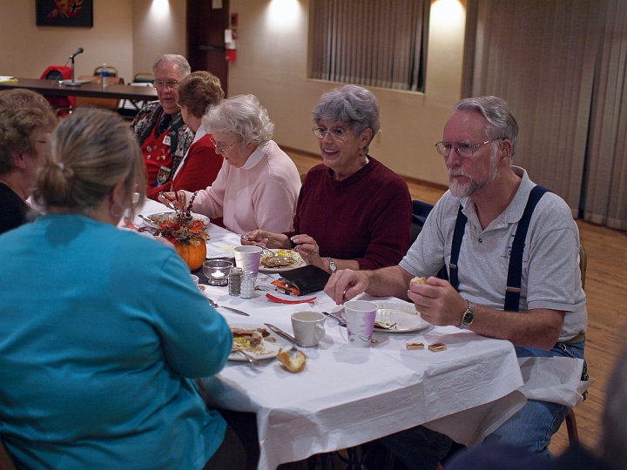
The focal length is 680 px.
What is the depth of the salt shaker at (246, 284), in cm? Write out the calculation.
Edge pixels: (248, 270), (247, 299)
Actual span ≈ 8.8 cm
Apparent span = √((248 − 247)² + (299 − 270)²) = 29 px
Depth = focal length × actual span ÷ apparent span = 680 × 8.8 ÷ 29 = 206.3 cm
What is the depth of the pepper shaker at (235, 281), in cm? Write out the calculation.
Edge pixels: (235, 266), (233, 296)
Actual span ≈ 9.1 cm
Apparent span = √((235 − 233)² + (296 − 266)²) = 30 px
Depth = focal length × actual span ÷ apparent span = 680 × 9.1 ÷ 30 = 206.3 cm
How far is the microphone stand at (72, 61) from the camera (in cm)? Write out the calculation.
Edge pixels: (77, 50), (72, 86)
Actual span ≈ 41.2 cm
Apparent span = √((77 − 72)² + (86 − 50)²) = 36 px
Depth = focal length × actual span ÷ apparent span = 680 × 41.2 ÷ 36 = 778.2 cm
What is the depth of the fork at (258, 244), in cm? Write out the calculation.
Edge pixels: (241, 236), (276, 254)
Actual span ≈ 15.7 cm
Apparent span = √((276 − 241)² + (254 − 236)²) = 39 px
Depth = focal length × actual span ÷ apparent span = 680 × 15.7 ÷ 39 = 273.7 cm
